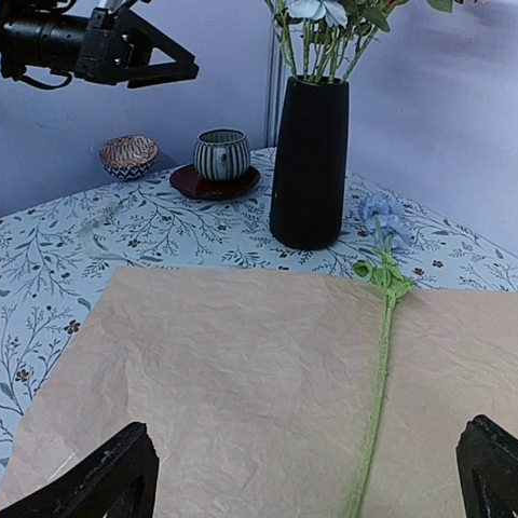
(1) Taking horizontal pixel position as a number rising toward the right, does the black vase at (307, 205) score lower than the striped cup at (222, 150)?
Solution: No.
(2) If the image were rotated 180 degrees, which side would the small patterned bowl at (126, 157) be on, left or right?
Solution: Right.
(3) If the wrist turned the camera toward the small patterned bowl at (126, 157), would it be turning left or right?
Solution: Left.
